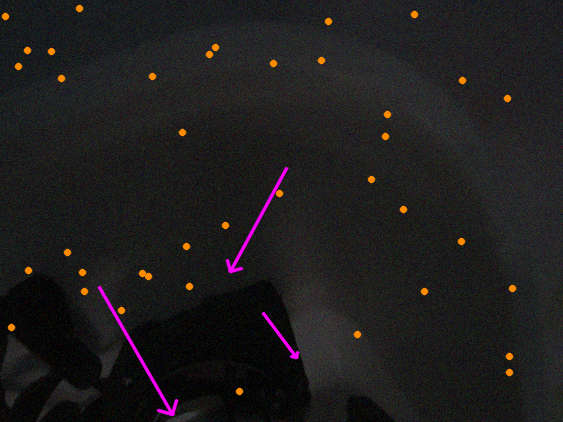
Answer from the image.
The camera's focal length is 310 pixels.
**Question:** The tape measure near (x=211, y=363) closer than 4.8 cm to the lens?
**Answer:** nope

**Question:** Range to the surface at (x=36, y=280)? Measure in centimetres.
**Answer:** approximately 8.9 cm

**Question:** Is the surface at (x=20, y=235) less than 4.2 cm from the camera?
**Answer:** nope

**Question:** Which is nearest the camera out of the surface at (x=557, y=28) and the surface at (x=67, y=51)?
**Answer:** the surface at (x=67, y=51)

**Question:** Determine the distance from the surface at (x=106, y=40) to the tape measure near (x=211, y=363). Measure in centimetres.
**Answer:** approximately 9.9 cm

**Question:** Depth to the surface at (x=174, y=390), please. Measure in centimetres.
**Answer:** approximately 8.3 cm

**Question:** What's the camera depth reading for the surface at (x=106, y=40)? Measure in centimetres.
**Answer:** approximately 9.0 cm

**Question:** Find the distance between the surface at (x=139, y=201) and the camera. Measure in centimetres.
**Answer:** approximately 9.9 cm

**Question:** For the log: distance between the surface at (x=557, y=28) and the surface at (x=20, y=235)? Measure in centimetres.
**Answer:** approximately 19.5 cm

